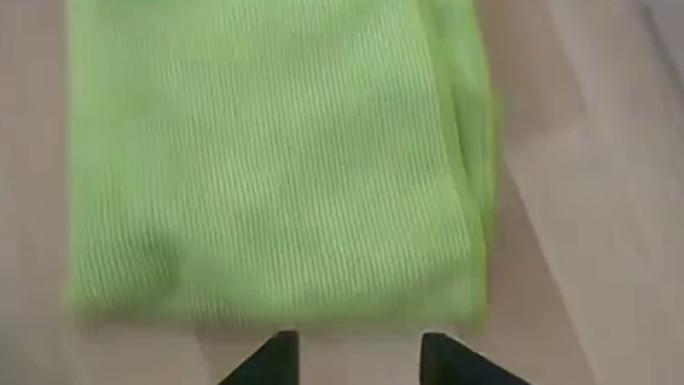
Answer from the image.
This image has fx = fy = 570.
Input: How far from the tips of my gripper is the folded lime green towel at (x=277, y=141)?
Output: 127 mm in a straight line.
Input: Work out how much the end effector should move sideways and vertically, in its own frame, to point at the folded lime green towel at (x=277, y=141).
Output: Move 27 mm to the left and 23 mm up.
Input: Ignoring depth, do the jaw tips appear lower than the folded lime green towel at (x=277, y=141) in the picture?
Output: Yes.
